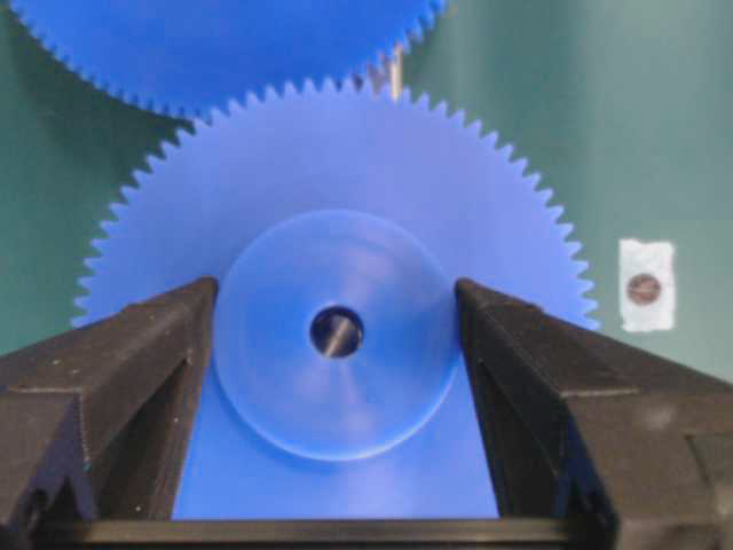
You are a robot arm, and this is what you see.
Operator: Of the spot at pixel <517, 362> and the spot at pixel <682, 319>, which one is farther from the camera?
Robot: The spot at pixel <682, 319> is further away.
Operator: Estimate the camera's range to the spot at pixel <162, 353>.
Robot: Roughly 13.2 centimeters from the viewpoint.
Operator: Range to the spot at pixel <693, 356>?
Robot: 23.9 centimeters or so.
Operator: For the spot at pixel <535, 344> and the spot at pixel <608, 324>, which is farther from the camera?
Robot: The spot at pixel <608, 324> is deeper.
Operator: Can you measure the spot at pixel <517, 362> to the spot at pixel <162, 353>?
Robot: Approximately 6.3 centimeters.
Operator: How far off is the spot at pixel <550, 397> from whoever took this picture?
Robot: Looks like 10.6 centimeters.
